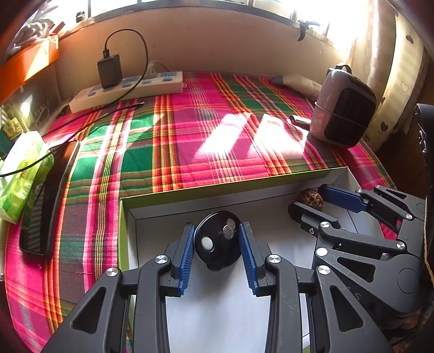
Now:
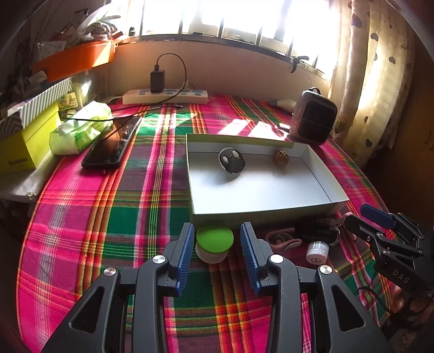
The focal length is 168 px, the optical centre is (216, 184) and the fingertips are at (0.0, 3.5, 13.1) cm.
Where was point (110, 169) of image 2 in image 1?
[44, 258]
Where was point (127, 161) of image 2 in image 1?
[60, 242]
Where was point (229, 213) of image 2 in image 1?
out of view
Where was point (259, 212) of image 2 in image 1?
out of view
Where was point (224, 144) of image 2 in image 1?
[206, 201]
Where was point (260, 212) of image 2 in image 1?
out of view
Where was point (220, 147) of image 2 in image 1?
[199, 207]
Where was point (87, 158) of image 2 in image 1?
[21, 237]
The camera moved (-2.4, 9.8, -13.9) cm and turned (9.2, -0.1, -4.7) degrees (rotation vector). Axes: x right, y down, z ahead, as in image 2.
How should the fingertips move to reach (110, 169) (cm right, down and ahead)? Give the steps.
Same point in image 1: (44, 258)
Lens distortion: too large to triangulate
Depth by eye ≈ 21.7 cm
Right of the camera ≈ -16.2 cm
Down from the camera ≈ -2.4 cm
From the fingertips = (right, down, depth) − fingertips = (-16.2, -2.4, 21.7) − (0.0, 3.5, 13.1) = (-16.2, -5.9, 8.6) cm
Is that point where the fingertips would close? no
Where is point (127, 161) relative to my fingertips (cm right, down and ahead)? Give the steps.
Same point in image 1: (60, 242)
Lens distortion: too large to triangulate
Depth by eye ≈ 23.5 cm
Right of the camera ≈ -14.1 cm
Down from the camera ≈ -3.7 cm
From the fingertips = (right, down, depth) − fingertips = (-14.1, -3.7, 23.5) − (0.0, 3.5, 13.1) = (-14.1, -7.2, 10.4) cm
Is that point where the fingertips would close? no
